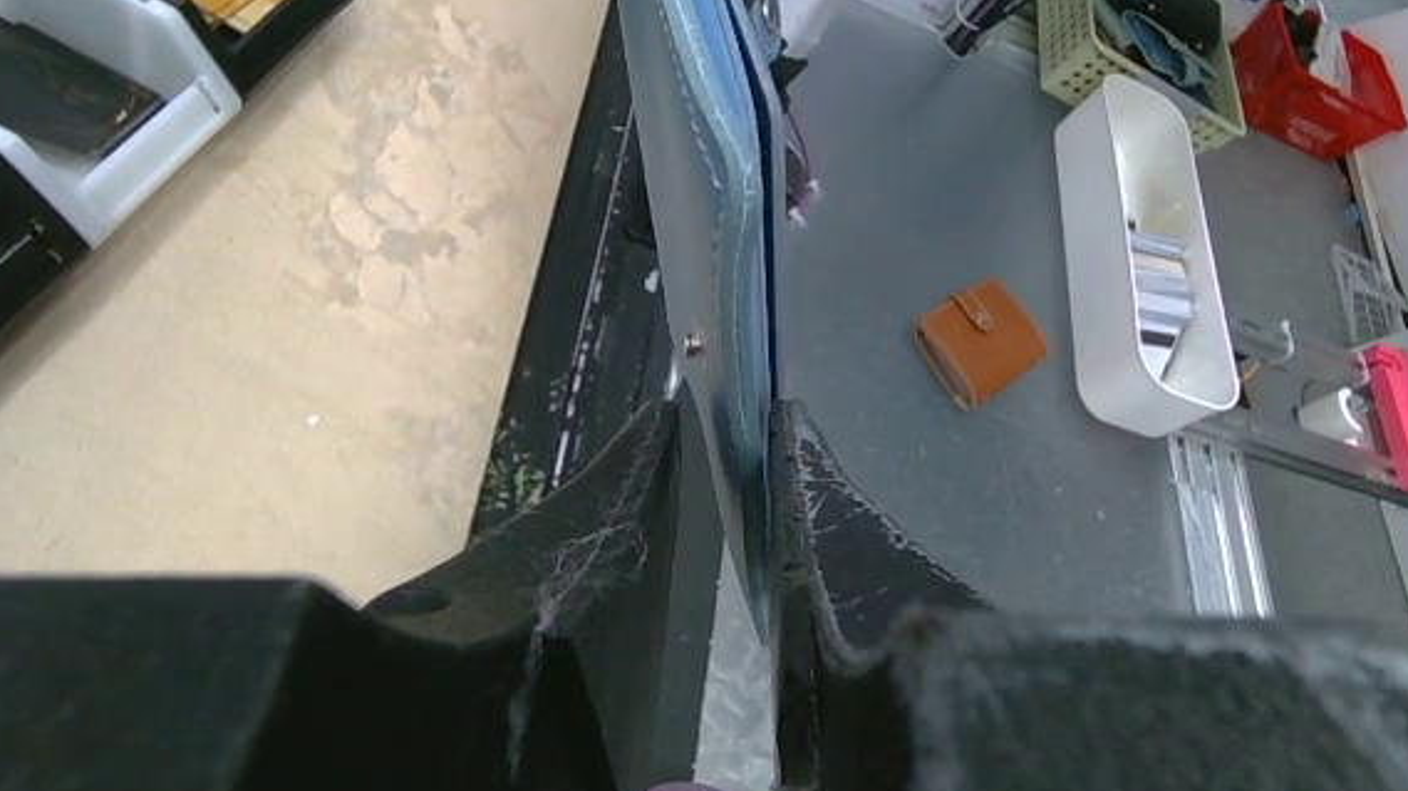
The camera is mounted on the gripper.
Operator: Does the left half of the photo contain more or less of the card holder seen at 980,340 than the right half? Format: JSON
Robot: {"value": "less"}
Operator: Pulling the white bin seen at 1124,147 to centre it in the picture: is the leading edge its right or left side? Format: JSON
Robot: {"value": "left"}
